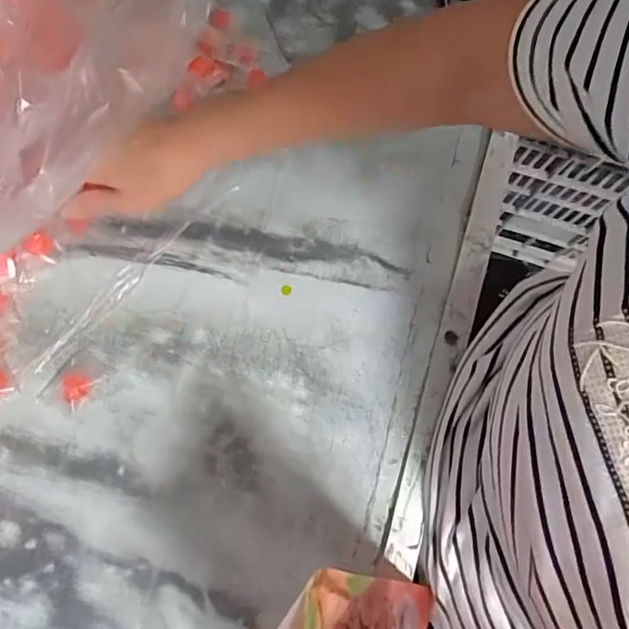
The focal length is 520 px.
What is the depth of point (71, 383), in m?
0.39
